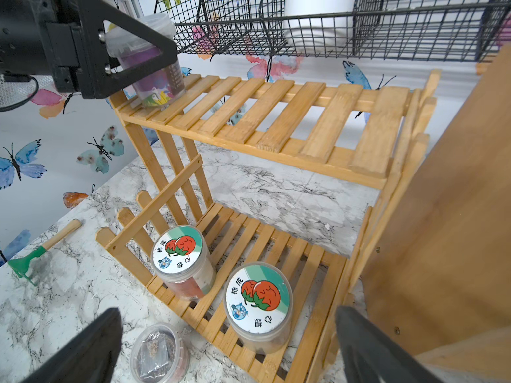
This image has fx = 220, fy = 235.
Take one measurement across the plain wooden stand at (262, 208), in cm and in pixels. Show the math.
Physical span: about 33.3 cm
Edge pixels: (247, 371), (275, 82)
Apparent span = sqrt((275 - 247)^2 + (371 - 82)^2) = 290 px
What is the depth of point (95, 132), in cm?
66.3
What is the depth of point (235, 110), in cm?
21.1
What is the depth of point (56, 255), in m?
0.512
